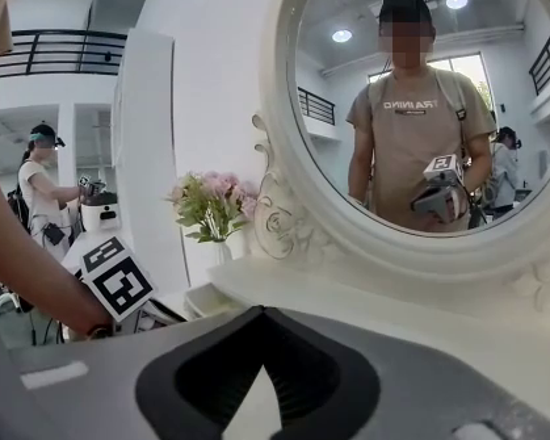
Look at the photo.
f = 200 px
> What is the depth value of the surface at (373, 314)?
24.4 cm
> Which is farther away in this picture, the surface at (251, 92) or the surface at (100, 283)?
the surface at (251, 92)
> Depth to the surface at (112, 67), please.
185.7 cm
> In the actual world, the surface at (373, 314) is how far from the surface at (100, 283)?
33.9 cm
